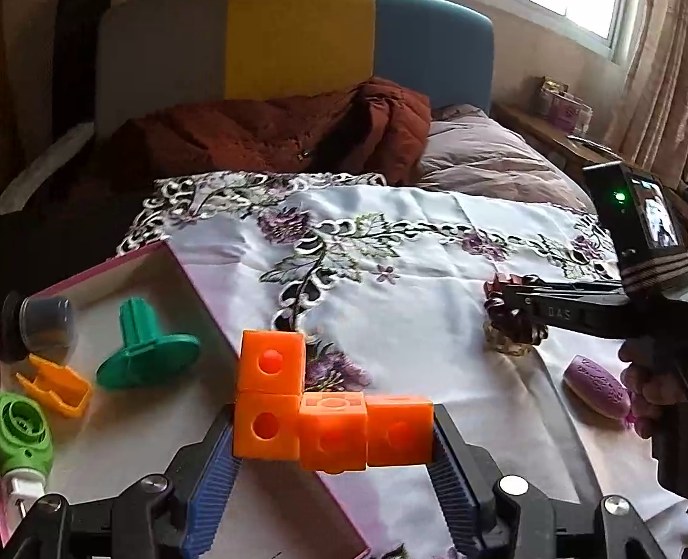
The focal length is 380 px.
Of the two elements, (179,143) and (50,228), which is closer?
(50,228)

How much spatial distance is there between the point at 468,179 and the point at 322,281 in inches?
17.50

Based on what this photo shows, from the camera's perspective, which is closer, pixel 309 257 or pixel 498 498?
pixel 498 498

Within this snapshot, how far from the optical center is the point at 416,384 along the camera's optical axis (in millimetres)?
261

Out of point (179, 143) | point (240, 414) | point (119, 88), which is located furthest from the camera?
point (119, 88)

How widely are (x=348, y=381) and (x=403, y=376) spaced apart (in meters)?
0.042

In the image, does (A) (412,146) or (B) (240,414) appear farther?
(A) (412,146)

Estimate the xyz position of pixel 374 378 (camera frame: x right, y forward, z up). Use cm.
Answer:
(2.2, 26.0, -7.0)

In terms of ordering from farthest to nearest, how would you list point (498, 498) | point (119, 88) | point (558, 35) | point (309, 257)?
point (558, 35) > point (119, 88) > point (309, 257) > point (498, 498)

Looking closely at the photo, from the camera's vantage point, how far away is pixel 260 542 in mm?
161

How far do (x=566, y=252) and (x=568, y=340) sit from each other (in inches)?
7.43

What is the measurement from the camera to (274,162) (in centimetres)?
63.8

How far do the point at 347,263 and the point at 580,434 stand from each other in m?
0.260

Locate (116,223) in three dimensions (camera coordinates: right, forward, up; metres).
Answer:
(-0.269, 0.385, 0.072)

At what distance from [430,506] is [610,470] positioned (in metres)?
0.161

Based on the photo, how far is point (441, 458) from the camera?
9.4 cm

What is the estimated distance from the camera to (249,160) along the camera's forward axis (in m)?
0.633

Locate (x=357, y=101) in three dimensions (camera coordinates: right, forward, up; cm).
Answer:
(2.9, 72.6, 37.4)

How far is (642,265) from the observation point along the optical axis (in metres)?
0.156

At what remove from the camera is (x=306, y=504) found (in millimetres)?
181

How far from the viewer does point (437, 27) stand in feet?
2.773

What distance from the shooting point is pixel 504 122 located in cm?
115.1

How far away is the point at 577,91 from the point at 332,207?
1.477 meters
